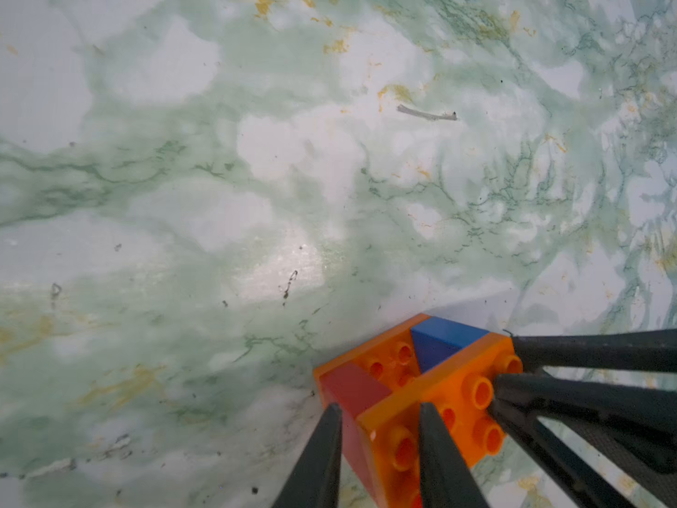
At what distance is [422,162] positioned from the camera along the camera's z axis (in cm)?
16.4

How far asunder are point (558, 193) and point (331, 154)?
0.178 m

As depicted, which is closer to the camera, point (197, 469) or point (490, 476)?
point (197, 469)

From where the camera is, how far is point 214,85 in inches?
4.99

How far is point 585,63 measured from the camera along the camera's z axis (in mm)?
227

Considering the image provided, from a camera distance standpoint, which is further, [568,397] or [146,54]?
[146,54]

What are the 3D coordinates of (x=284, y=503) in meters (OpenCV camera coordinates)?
(-0.010, 0.045, 0.063)

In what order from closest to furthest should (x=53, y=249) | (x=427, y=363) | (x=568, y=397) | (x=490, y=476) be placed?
(x=568, y=397)
(x=53, y=249)
(x=427, y=363)
(x=490, y=476)

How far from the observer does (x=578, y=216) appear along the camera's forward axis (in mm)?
221

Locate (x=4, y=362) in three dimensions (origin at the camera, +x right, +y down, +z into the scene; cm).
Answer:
(-9.9, 3.0, 10.6)

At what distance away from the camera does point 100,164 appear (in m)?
0.114

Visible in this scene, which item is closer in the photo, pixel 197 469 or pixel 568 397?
pixel 568 397

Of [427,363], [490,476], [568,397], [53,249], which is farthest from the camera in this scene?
[490,476]

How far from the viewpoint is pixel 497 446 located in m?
0.104

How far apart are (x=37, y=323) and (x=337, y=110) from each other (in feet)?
0.429

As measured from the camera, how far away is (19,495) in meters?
0.108

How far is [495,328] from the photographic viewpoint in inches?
7.29

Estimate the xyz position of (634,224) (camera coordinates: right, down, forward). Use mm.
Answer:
(271, -25, 254)

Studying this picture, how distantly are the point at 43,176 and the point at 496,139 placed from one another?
21.4 centimetres

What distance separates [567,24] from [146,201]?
0.306 m

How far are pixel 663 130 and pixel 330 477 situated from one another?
0.433 meters

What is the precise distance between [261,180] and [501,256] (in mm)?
149

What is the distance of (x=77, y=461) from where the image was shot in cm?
11.2
